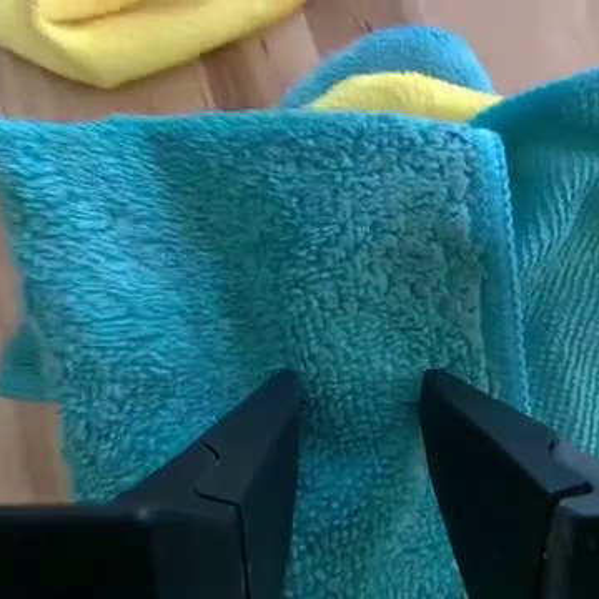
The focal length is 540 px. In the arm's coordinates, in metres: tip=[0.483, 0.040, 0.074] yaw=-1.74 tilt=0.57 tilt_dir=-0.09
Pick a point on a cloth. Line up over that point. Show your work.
Cloth: pixel (353, 415)
Where the gripper would land: (366, 393)
Offset right in the image ~ -0.002 m
Offset up in the image ~ -0.004 m
Image right, in the arm's axes = (cos(yaw), sin(yaw)) = (cos(-1.74), sin(-1.74)) = (-0.168, -0.986)
Image up, in the arm's axes = (-sin(yaw), cos(yaw)) = (0.986, -0.168)
Move = offset right * image right + offset up * image up = -0.002 * (-0.168, -0.986) + (-0.004) * (0.986, -0.168) = (-0.004, 0.003) m
Target = tip + move = (0.483, 0.040) + (-0.004, 0.003) = (0.479, 0.043) m
Length of the move = sqrt((-0.004)**2 + 0.003**2) = 0.005 m
Lined up before the move (within 0.02 m)? 0.005 < 0.02, so yes
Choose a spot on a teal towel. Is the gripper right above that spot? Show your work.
Teal towel: pixel (355, 316)
Where the gripper would land: (366, 393)
Offset right in the image ~ -0.003 m
Offset up in the image ~ 0.015 m
Image right, in the arm's axes = (cos(yaw), sin(yaw)) = (cos(-1.74), sin(-1.74)) = (-0.168, -0.986)
Image up, in the arm's axes = (-sin(yaw), cos(yaw)) = (0.986, -0.168)
Move = offset right * image right + offset up * image up = -0.003 * (-0.168, -0.986) + 0.015 * (0.986, -0.168) = (0.015, 0.000) m
Target = tip + move = (0.483, 0.040) + (0.015, 0.000) = (0.498, 0.040) m
Length of the move = sqrt(0.015**2 + 0.000**2) = 0.015 m
Lined up (within 0.02 m)? 0.015 < 0.02, so yes
